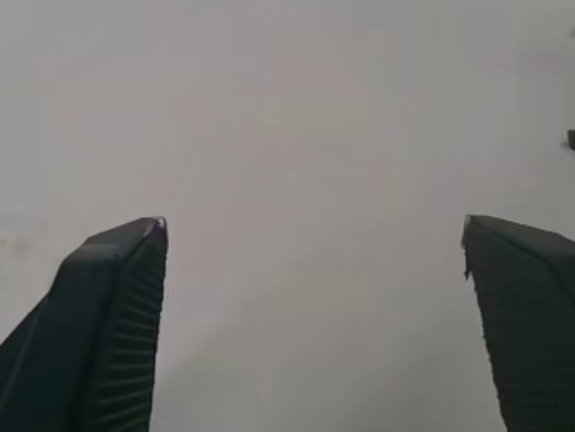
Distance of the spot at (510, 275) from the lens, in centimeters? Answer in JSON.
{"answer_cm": 8.7}

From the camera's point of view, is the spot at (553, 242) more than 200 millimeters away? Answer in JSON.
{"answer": false}

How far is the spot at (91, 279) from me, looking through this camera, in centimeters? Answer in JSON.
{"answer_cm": 7.4}

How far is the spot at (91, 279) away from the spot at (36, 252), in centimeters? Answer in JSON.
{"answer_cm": 12.9}

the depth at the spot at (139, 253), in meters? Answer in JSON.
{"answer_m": 0.081}

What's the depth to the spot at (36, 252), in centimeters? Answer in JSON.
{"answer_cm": 19.2}

